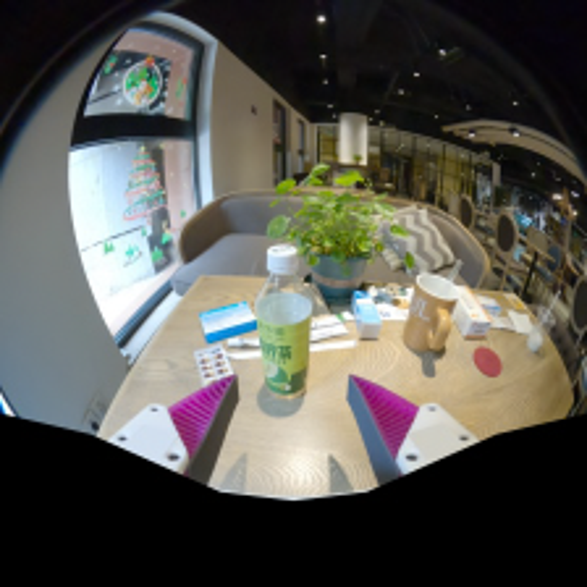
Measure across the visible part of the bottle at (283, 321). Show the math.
Real size ≈ 5.6 cm
Edge pixels: (258, 321), (310, 321)
Size in the image = 310 − 258 = 52 px
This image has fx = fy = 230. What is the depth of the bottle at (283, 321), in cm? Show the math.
Distance = focal length × real size ÷ size in the image = 230 × 5.6 ÷ 52 = 24.8 cm
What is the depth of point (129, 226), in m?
0.921
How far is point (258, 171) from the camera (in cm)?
253.7
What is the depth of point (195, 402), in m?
0.103
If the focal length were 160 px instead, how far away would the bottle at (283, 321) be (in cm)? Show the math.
Distance = focal length × real size ÷ size in the image = 160 × 5.6 ÷ 52 = 17.2 cm
